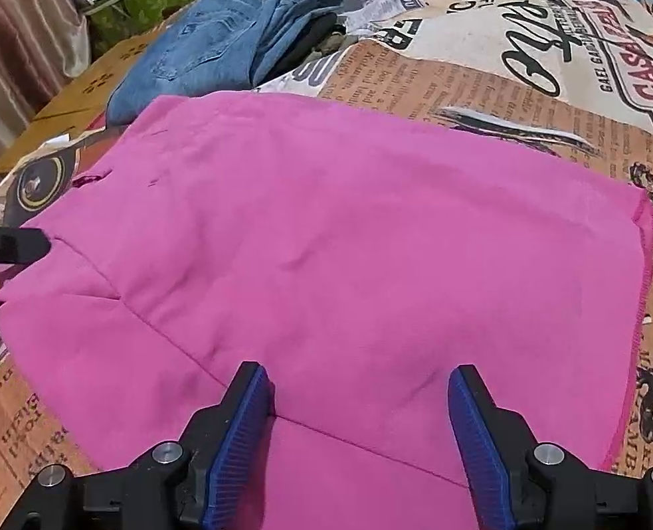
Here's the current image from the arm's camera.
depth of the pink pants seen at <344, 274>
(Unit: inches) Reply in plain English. The pink pants seen at <344, 274> has a depth from the camera of 5.9 inches.
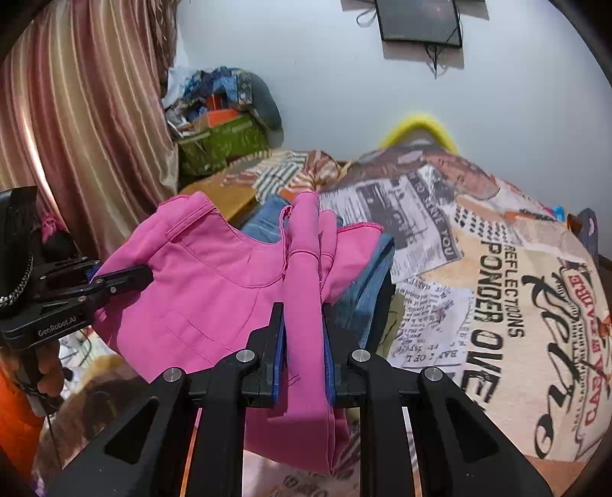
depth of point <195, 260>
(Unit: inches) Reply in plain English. Point <195, 260> has a depth from the camera of 7.1 inches.
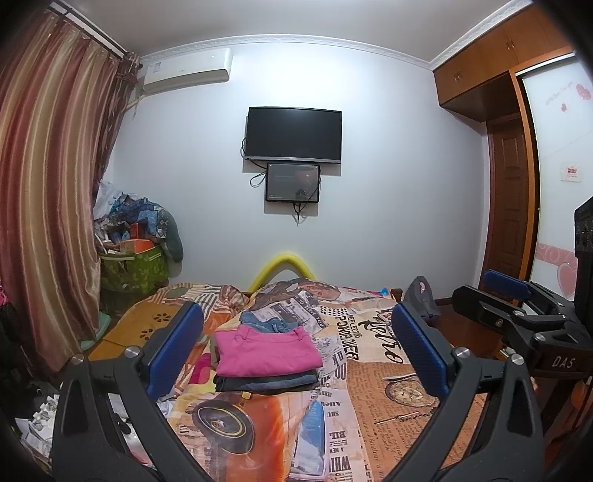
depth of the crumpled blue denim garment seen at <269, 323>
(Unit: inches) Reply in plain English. The crumpled blue denim garment seen at <269, 323> has a depth from the camera of 27.3 inches.
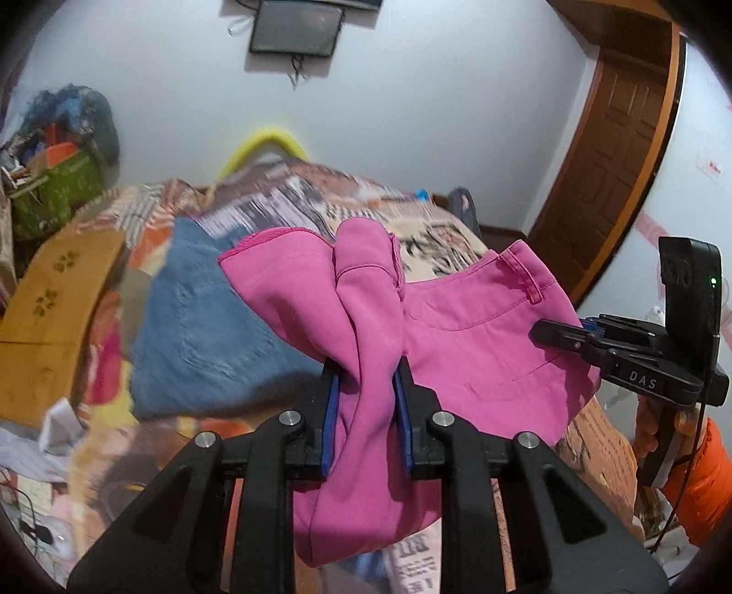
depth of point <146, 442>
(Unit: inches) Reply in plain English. Point <146, 442> has a depth from the camera of 7.2 inches.
